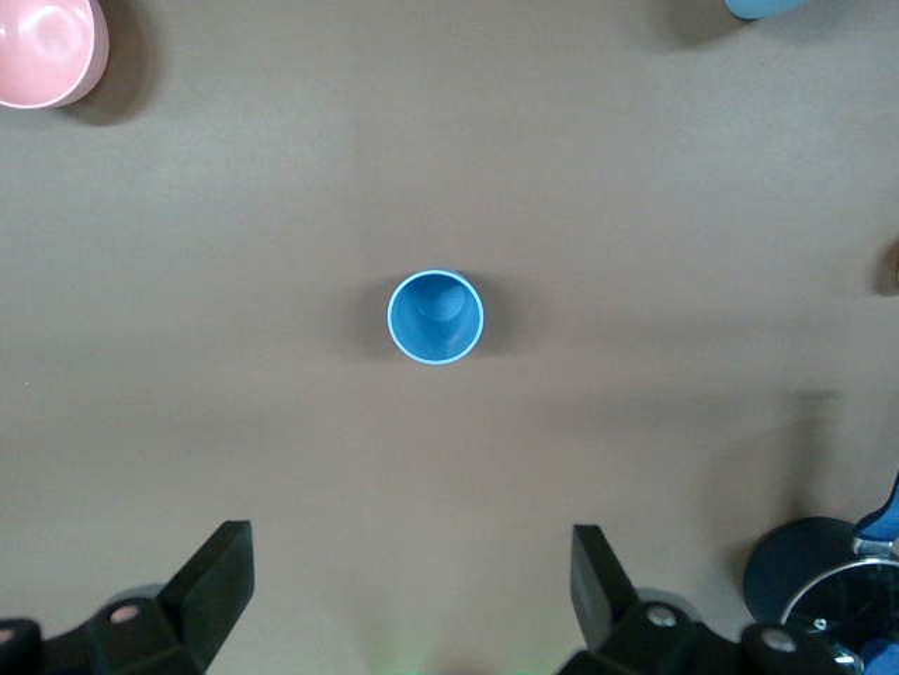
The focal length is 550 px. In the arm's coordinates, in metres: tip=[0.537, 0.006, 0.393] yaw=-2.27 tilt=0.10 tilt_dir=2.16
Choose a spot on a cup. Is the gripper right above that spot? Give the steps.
Cup: pixel (436, 310)
Where the gripper would land: (448, 317)
Error right in the picture ≈ -0.013 m
Error up in the picture ≈ 0.007 m
Picture right, in the arm's axes = (cos(yaw), sin(yaw)) = (cos(-2.27), sin(-2.27)) = (-0.644, -0.765)
Picture up, in the arm's axes = (-sin(yaw), cos(yaw)) = (0.765, -0.644)
Move = error right × picture right + error up × picture up = -0.013 × (-0.644, -0.765) + 0.007 × (0.765, -0.644) = (0.014, 0.005) m
New position = tip + move = (0.537, 0.006) + (0.014, 0.005) = (0.551, 0.011) m
Length of the move = √(0.014² + 0.005²) = 0.015 m
Lined up (within 0.02 m)? 0.015 < 0.02, so yes
